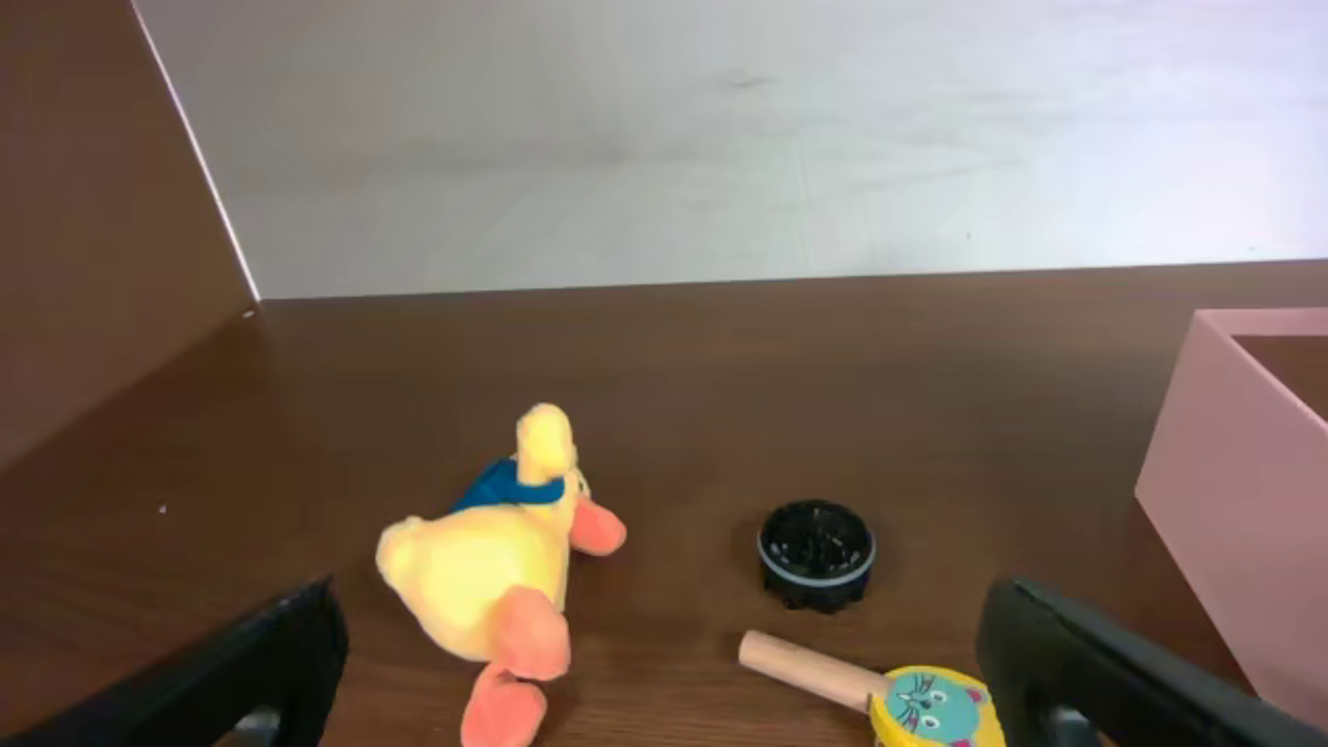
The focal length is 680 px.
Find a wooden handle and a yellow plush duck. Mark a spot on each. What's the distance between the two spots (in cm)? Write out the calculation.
Wooden handle: at (837, 681), depth: about 25.5 cm
Yellow plush duck: at (472, 563), depth: about 26.7 cm
Offset across the image: about 14.8 cm
Depth offset = 26.7 - 25.5 = 1.2 cm
Straight-line distance = sqrt(offset across the image^2 + depth offset^2) = sqrt(14.8^2 + 1.2^2) = 14.8 cm
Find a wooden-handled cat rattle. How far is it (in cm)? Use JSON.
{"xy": [928, 706], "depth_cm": 23.8}
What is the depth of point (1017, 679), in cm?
8.6
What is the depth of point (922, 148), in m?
0.545
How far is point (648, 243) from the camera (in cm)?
62.0
